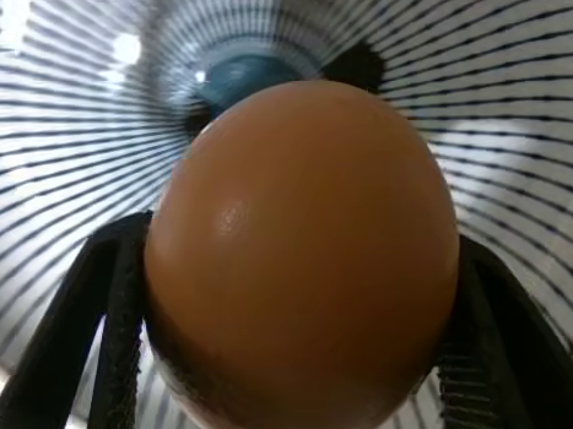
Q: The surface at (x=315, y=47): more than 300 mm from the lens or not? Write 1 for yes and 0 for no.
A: 0
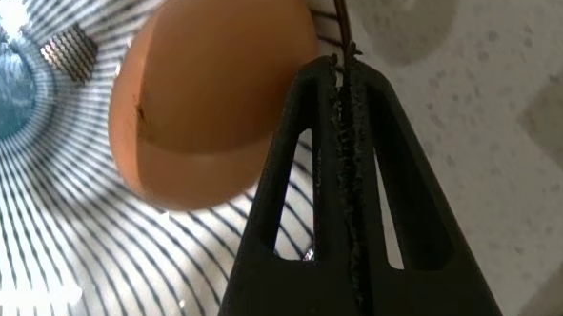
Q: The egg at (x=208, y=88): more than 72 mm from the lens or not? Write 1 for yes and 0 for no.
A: 1
